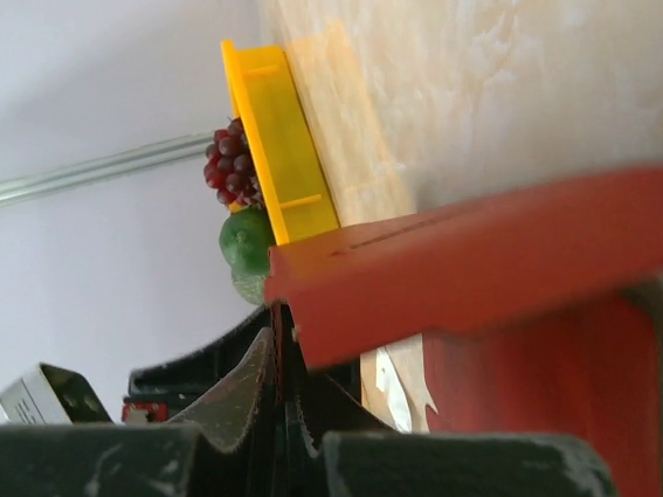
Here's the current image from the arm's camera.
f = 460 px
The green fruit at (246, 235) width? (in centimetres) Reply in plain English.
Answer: From the image, the width of the green fruit at (246, 235) is estimated at 5.1 cm.
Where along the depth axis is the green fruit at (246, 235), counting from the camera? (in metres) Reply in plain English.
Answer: In this image, the depth of the green fruit at (246, 235) is roughly 0.420 m.
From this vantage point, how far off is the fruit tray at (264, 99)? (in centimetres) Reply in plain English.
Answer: The fruit tray at (264, 99) has a depth from the camera of 45.3 cm.
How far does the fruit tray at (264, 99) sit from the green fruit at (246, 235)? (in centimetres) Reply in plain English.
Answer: Measured point to point, the green fruit at (246, 235) and the fruit tray at (264, 99) are 14.2 cm apart.
